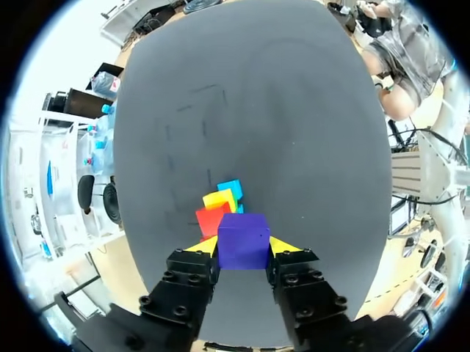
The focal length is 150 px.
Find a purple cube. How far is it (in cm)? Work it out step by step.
Pixel: (244, 234)
Endpoints: (217, 241), (269, 241)
Apparent size = 269 − 217 = 52 px
Physical size ≈ 3.4 cm
Distance from the camera = focal length × physical size / apparent size = 150 × 3.4 / 52 = 9.8 cm
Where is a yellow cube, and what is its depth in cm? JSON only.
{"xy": [214, 199], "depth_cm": 18.3}
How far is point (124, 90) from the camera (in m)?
0.311
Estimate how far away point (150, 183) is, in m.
0.301
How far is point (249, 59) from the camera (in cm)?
24.8
